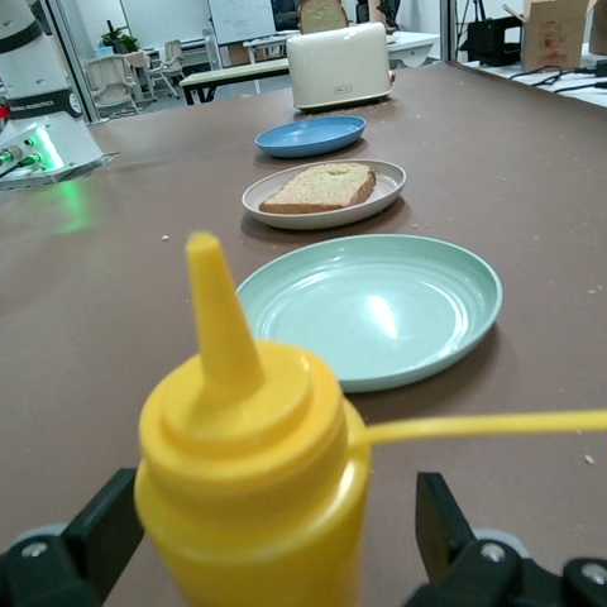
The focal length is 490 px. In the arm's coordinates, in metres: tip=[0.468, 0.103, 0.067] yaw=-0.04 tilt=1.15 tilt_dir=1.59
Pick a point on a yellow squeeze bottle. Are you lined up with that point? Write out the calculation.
Yellow squeeze bottle: at (251, 493)
Where the gripper would land if it went straight down: (319, 601)
Offset right in the picture ≈ 0.008 m, ignoring height (the point only appears left of the landing spot because of the viewpoint)
Offset up in the picture ≈ -0.053 m, ignoring height (the point only appears above the landing spot because of the viewpoint)
Picture right, in the arm's axes = (cos(yaw), sin(yaw)) = (cos(-0.04), sin(-0.04)) = (0.999, -0.040)
Picture up, in the arm's axes = (-sin(yaw), cos(yaw)) = (0.040, 0.999)
Move = offset right × picture right + offset up × picture up = 0.008 × (0.999, -0.040) + (-0.053) × (0.040, 0.999) = (0.006, -0.053) m
New position = tip + move = (0.468, 0.103) + (0.006, -0.053) = (0.474, 0.050) m
Distance to move = √(0.006² + (-0.053)²) = 0.053 m
Lined up (within 0.02 m)? 0.053 ≥ 0.02, so no
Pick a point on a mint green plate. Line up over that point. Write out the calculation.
Mint green plate: at (391, 306)
Where the gripper would land if it went straight down: (319, 601)
Offset right in the picture ≈ 0.062 m
Offset up in the picture ≈ 0.211 m
Picture right, in the arm's axes = (cos(yaw), sin(yaw)) = (cos(-0.04), sin(-0.04)) = (0.999, -0.040)
Picture up, in the arm's axes = (-sin(yaw), cos(yaw)) = (0.040, 0.999)
Move = offset right × picture right + offset up × picture up = 0.062 × (0.999, -0.040) + 0.211 × (0.040, 0.999) = (0.070, 0.208) m
New position = tip + move = (0.468, 0.103) + (0.070, 0.208) = (0.538, 0.311) m
Distance to move = √(0.070² + 0.208²) = 0.219 m
Lined up to begin with (within 0.02 m)? 0.219 ≥ 0.02, so no
